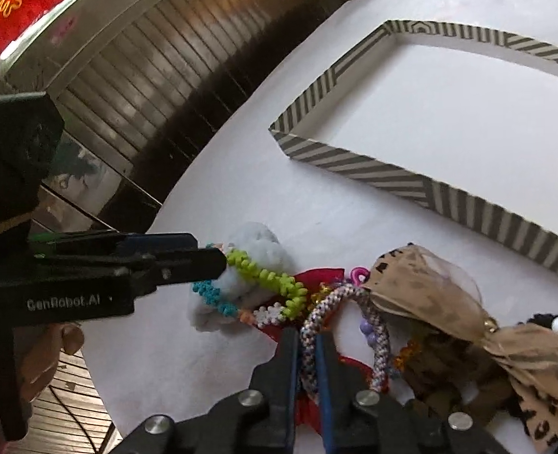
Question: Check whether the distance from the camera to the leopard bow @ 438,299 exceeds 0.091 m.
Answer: Yes

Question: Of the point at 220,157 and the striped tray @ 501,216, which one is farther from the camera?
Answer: point at 220,157

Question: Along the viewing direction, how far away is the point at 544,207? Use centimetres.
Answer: 13.7

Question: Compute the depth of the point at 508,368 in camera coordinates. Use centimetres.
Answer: 8.9

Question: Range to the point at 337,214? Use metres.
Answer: 0.216

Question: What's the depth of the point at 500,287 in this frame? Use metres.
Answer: 0.133

